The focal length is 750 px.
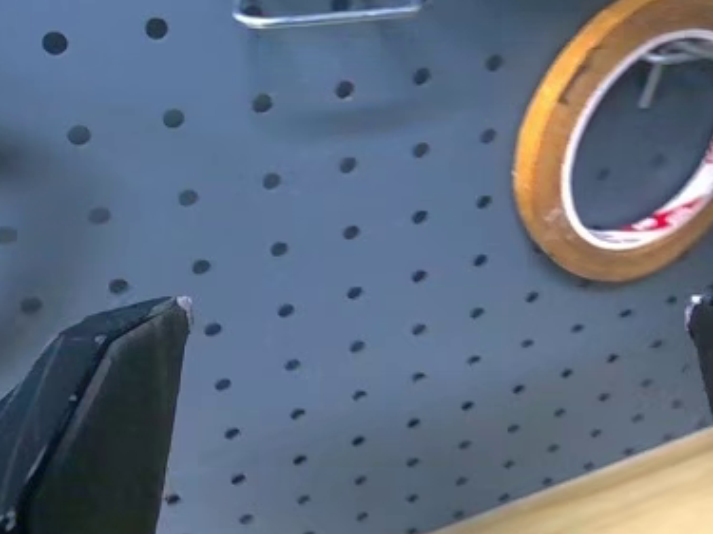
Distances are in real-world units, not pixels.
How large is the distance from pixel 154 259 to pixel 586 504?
25.0 centimetres

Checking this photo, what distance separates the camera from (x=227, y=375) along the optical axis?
25.9 centimetres

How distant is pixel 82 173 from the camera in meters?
0.203

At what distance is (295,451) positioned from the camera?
0.290 m

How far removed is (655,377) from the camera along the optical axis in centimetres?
34.8

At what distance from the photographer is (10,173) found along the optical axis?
0.642ft

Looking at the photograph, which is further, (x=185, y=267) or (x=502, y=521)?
(x=502, y=521)

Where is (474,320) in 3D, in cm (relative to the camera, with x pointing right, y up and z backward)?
(4.5, -2.0, -28.5)

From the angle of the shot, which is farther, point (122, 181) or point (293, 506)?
point (293, 506)

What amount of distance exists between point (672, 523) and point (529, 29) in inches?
9.91

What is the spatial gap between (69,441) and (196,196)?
15.5cm

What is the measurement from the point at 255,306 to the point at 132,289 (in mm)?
40

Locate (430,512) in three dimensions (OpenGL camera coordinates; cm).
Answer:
(3.4, -11.2, -34.4)

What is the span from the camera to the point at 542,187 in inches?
9.65

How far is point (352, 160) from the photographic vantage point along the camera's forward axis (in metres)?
0.232

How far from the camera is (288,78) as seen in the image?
8.19 inches

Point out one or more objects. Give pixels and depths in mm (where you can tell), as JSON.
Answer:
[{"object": "bare wire hook", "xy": [320, 19]}, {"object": "yellow roll", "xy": [647, 130], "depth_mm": 261}]

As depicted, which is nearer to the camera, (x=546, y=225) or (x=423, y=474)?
(x=546, y=225)
